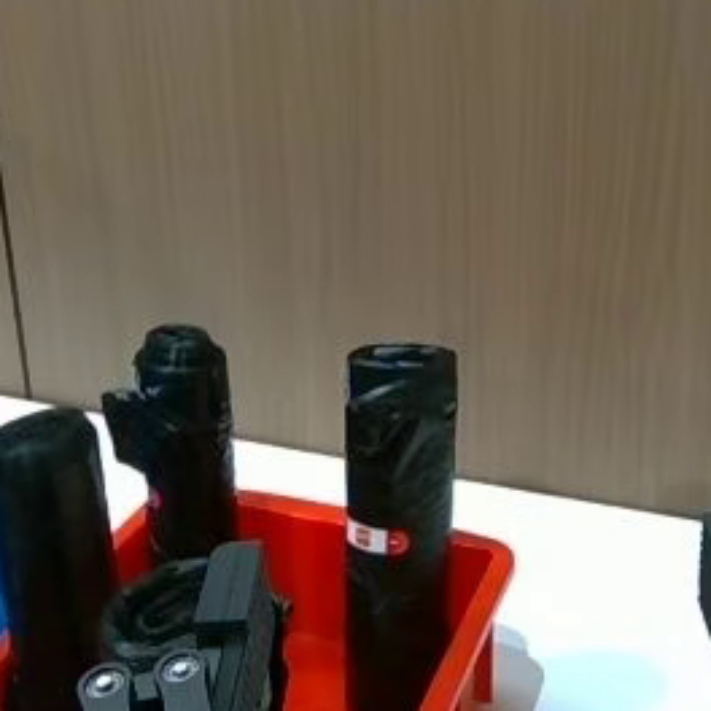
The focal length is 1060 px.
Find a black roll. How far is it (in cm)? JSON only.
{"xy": [402, 394], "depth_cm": 41.8}
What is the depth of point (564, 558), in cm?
58.0
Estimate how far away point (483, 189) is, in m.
0.60
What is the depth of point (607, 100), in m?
0.56
